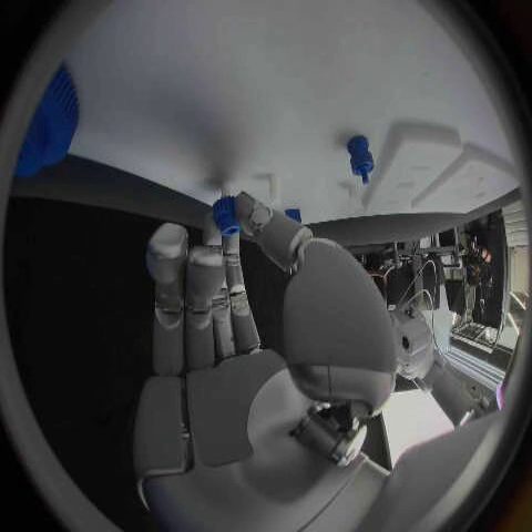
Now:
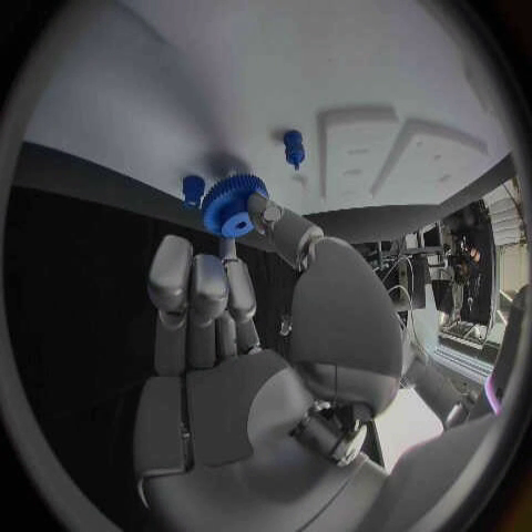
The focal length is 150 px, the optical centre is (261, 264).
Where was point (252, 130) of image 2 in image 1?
[316, 129]
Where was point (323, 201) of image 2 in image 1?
[365, 207]
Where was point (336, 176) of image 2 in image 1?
[387, 188]
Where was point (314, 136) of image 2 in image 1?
[379, 146]
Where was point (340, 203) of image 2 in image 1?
[379, 210]
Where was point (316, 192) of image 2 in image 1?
[359, 199]
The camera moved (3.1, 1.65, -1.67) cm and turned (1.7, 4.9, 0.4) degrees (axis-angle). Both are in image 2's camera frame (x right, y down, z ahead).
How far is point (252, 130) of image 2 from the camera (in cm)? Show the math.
In image 1: (316, 129)
Lens distortion: too large to triangulate
Depth by eye ≈ 8.8 cm
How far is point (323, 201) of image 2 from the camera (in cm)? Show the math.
In image 1: (365, 207)
Lens distortion: too large to triangulate
Depth by eye ≈ 19.7 cm
